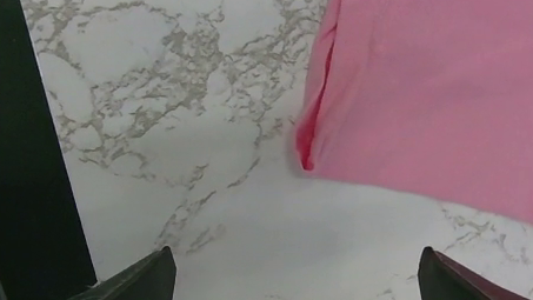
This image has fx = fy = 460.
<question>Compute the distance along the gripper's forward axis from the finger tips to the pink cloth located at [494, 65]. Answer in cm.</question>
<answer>10.5 cm.</answer>
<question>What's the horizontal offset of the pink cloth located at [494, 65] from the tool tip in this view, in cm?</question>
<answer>Right 9.3 cm.</answer>
